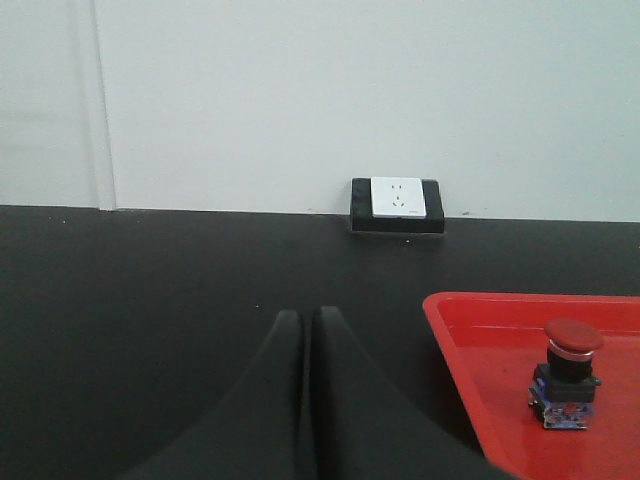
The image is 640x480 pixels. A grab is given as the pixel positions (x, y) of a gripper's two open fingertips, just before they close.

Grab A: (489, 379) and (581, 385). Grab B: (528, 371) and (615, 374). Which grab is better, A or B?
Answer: B

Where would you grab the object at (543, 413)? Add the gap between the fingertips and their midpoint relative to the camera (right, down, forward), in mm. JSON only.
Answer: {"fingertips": [[527, 366], [604, 365]], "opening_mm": 59, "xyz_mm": [187, 109, 369]}

